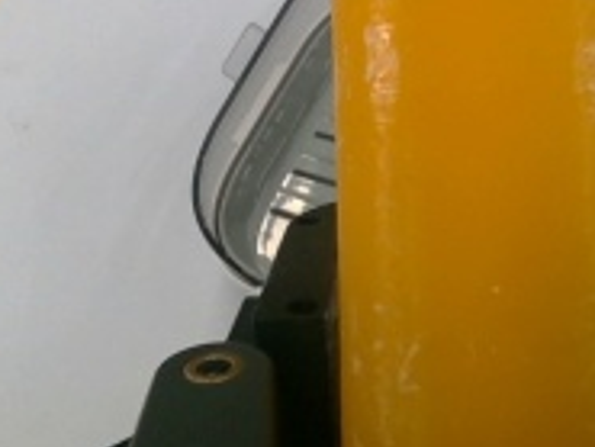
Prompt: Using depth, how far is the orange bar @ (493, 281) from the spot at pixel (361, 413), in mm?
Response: 19 mm

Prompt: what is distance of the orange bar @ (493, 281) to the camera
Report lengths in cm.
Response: 7 cm

